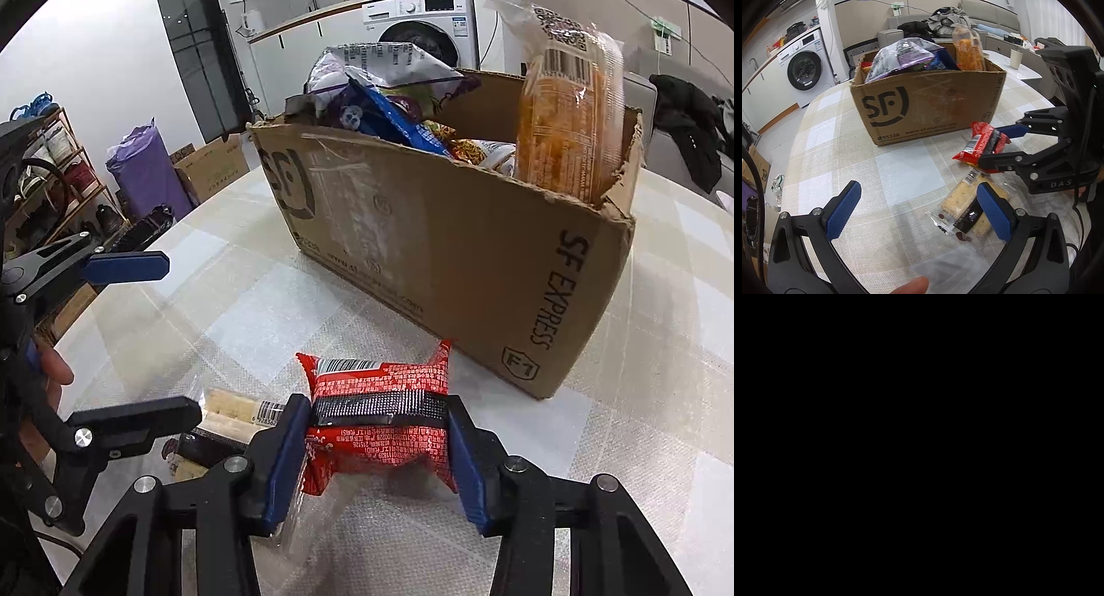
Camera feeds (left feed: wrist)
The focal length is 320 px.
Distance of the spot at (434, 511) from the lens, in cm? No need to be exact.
I'd estimate 11 cm.
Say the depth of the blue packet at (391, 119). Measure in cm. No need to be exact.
11 cm from the camera.
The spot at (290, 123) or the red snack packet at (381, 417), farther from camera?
The spot at (290, 123), it's more distant.
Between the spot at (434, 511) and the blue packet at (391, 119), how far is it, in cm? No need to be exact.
Close to 15 cm.
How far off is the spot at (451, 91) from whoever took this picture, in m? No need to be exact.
Depth: 0.12 m.
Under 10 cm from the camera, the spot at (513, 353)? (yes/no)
no
